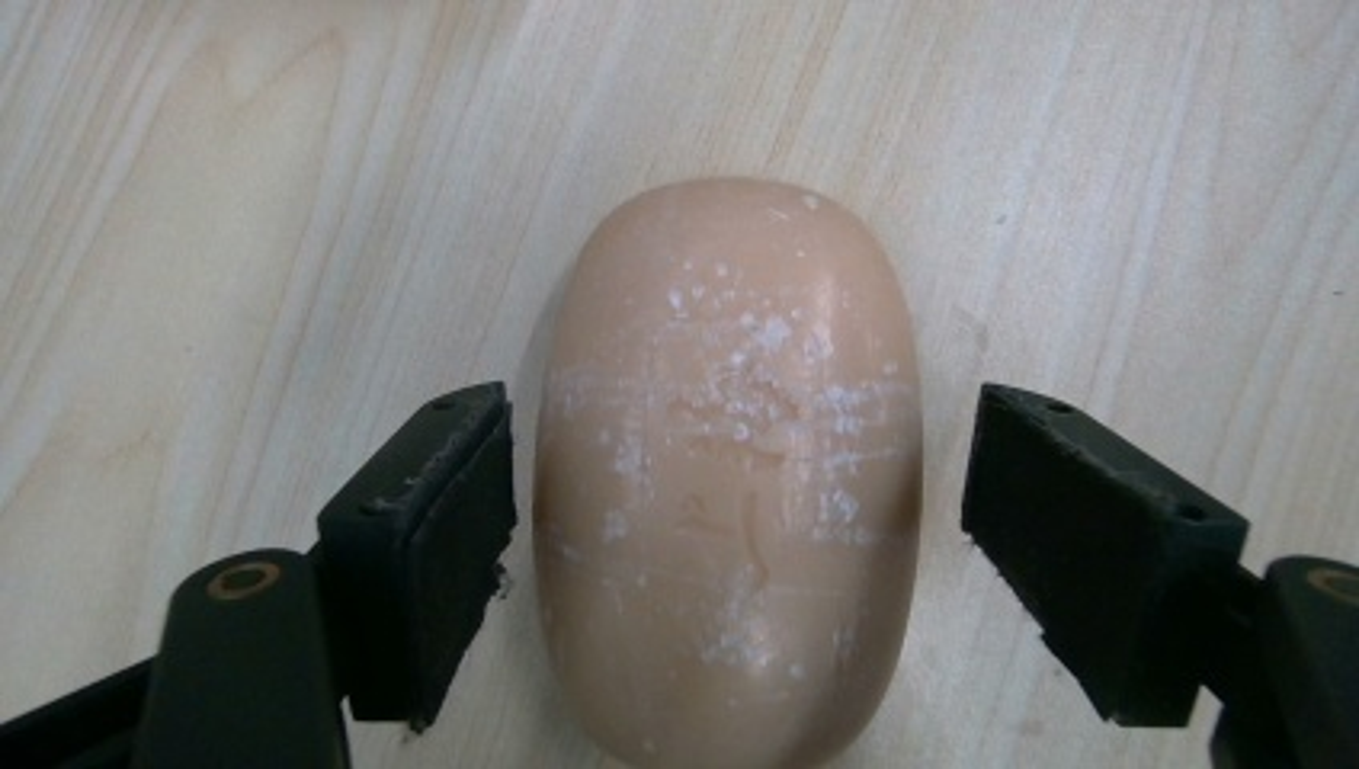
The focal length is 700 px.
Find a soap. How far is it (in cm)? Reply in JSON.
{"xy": [729, 466], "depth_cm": 8.1}
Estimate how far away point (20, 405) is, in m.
0.13
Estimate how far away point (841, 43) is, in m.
0.13
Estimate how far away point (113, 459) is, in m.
0.13
